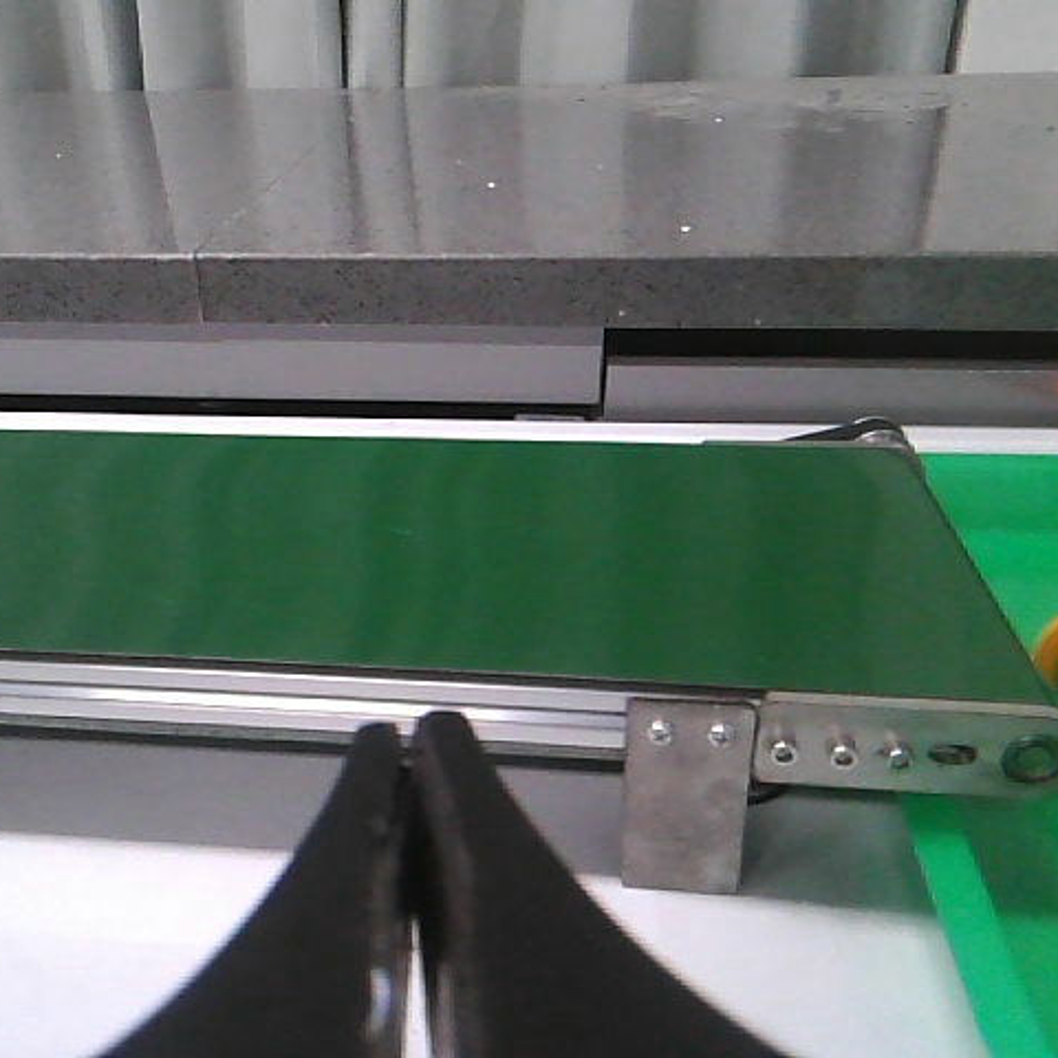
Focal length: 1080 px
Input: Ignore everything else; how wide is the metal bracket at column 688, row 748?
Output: 3.2cm
